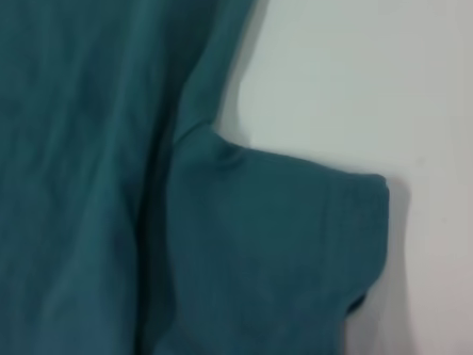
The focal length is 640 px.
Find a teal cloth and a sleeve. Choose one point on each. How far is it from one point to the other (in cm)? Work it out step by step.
Teal cloth: pixel (42, 0), depth ~ 32.3 cm
Sleeve: pixel (276, 242), depth ~ 22.7 cm
Difference across the image ~ 14.3 cm
Depth difference = 32.3 - 22.7 = 9.6 cm
Distance = sqrt(difference across the image**2 + depth difference**2) = sqrt(14.3**2 + 9.6**2) = 17.2 cm
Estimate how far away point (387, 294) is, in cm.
21.5
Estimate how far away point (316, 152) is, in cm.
24.5
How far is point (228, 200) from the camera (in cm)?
23.9
